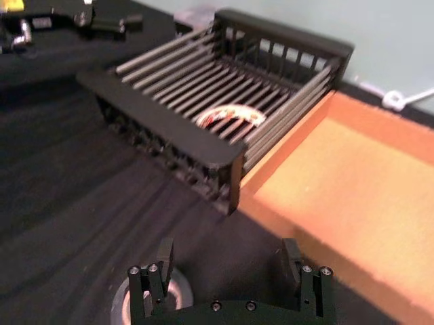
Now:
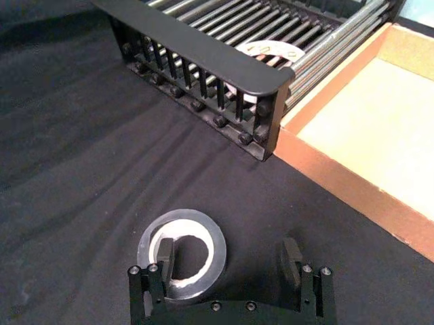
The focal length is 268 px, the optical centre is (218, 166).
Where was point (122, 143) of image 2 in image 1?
[101, 201]
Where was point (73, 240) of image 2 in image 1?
[51, 298]
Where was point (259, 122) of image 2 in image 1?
[222, 182]
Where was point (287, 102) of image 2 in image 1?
[245, 166]
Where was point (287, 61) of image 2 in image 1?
[249, 123]
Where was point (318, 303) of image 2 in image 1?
on the gripper
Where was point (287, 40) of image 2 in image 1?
[250, 104]
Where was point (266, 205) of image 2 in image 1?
[231, 256]
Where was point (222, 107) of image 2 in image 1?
[192, 167]
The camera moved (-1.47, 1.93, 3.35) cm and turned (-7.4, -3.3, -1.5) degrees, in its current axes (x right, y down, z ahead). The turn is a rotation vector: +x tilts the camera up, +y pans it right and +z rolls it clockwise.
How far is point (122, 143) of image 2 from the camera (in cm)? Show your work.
Match in image 1: (101, 201)
Lens distortion: small
With the camera's turn undone = (101, 201) rotated by (7.4, 3.3, 1.5) degrees = (119, 163)
Shift in y = 163 - 143 = 20 px
Pixels from centre = 163 - 166 = -3 px
Depth = (focal length · move down - pixels from centre · move ahead) / shift = (268 · 1.93 - (-3) · 3.35) / 20 = (517.24 - (-10.05)) / 20 = 527.29 / 20 = 26.4 cm
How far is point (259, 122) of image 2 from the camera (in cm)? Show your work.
Match in image 1: (222, 182)
Lens distortion: small
With the camera's turn undone = (222, 182) rotated by (7.4, 3.3, 1.5) degrees = (238, 148)
Shift in y = 148 - 122 = 26 px
Pixels from centre = 148 - 166 = -18 px
Depth = (focal length · move down - pixels from centre · move ahead) / shift = (268 · 1.93 - (-18) · 3.35) / 26 = (517.24 - (-60.3)) / 26 = 577.54 / 26 = 22.2 cm
